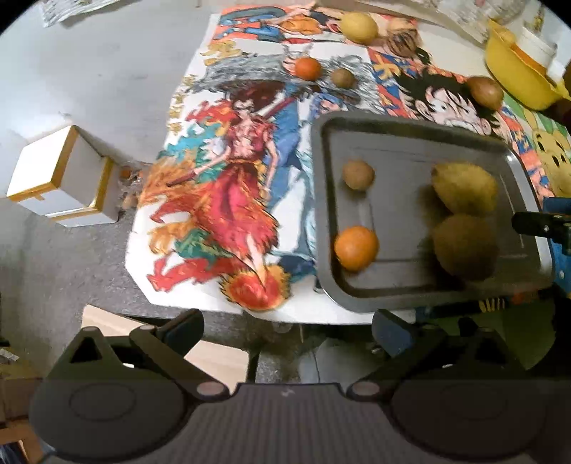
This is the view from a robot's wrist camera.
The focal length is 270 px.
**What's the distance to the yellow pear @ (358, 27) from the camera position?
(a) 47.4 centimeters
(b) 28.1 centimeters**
b

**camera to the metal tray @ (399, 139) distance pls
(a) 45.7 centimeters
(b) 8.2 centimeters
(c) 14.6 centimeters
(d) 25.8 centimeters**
d

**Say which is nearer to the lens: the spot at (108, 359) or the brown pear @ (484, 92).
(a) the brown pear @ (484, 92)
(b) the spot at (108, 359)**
b

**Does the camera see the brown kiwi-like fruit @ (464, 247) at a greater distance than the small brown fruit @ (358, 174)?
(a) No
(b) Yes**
a

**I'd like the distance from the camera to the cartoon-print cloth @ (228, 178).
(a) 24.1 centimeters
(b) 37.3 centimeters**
a

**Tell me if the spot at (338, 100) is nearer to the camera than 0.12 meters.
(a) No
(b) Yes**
a

